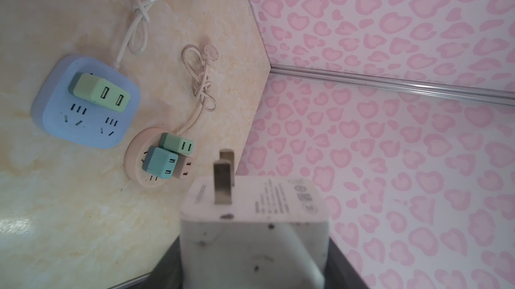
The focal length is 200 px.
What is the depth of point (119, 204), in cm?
34.7
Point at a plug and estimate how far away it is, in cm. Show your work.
Location: (90, 87)
Endpoints: (95, 104), (105, 79)
Span in the image = sqrt((105 - 95)**2 + (104 - 79)**2) = 27 px
Actual span ~ 2.8 cm
Depth = focal length * actual span / span in the image = 200 * 2.8 / 27 = 20.7 cm
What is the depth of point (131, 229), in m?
0.380
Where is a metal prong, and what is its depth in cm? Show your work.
Location: (222, 165)
Endpoints: (222, 159), (222, 204)
Span in the image = 204 - 159 = 45 px
Actual span ~ 1.5 cm
Depth = focal length * actual span / span in the image = 200 * 1.5 / 45 = 6.7 cm
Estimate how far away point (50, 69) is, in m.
0.230
